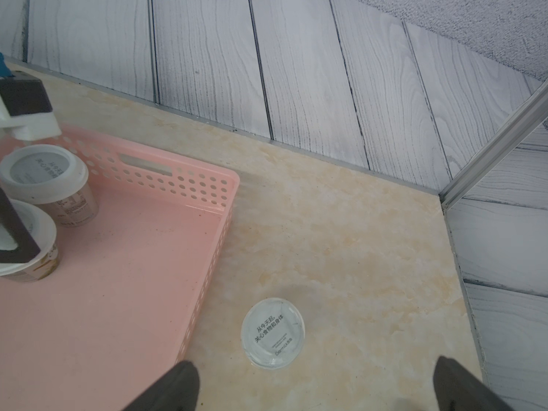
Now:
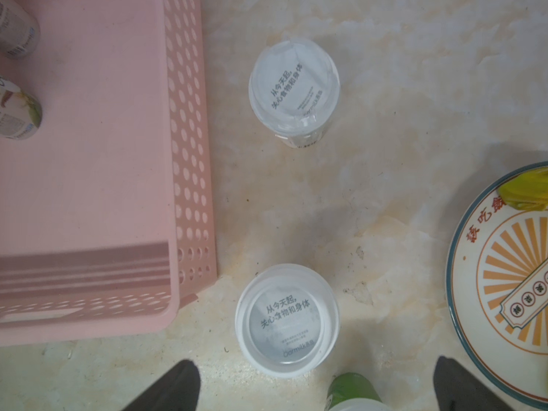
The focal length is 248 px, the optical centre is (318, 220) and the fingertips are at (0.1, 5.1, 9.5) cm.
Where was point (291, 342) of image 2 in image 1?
out of view
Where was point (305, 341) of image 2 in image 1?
out of view
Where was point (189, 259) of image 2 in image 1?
out of view
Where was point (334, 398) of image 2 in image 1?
out of view
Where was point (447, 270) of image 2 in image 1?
out of view
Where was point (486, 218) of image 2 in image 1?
out of view
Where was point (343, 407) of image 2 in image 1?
out of view
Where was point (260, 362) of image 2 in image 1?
out of view
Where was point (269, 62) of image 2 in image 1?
[262, 307]
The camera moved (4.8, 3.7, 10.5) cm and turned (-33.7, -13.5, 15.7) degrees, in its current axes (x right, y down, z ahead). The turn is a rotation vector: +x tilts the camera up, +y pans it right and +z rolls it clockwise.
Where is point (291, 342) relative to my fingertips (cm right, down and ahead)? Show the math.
Same point in image 1: out of view, so can't triangulate
Estimated depth ≈ 16.2 cm
Right of the camera ≈ -1.7 cm
Down from the camera ≈ 7.4 cm
Offset = (right, down, depth) − fingertips = (-1.7, 7.4, 16.2) − (0.1, 5.1, 9.5) = (-1.8, 2.3, 6.7) cm
Between the fingers? no
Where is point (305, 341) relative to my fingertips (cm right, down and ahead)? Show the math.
Same point in image 1: out of view, so can't triangulate
Estimated depth ≈ 16.1 cm
Right of the camera ≈ -0.9 cm
Down from the camera ≈ 7.3 cm
Offset = (right, down, depth) − fingertips = (-0.9, 7.3, 16.1) − (0.1, 5.1, 9.5) = (-1.0, 2.2, 6.6) cm
Between the fingers? no
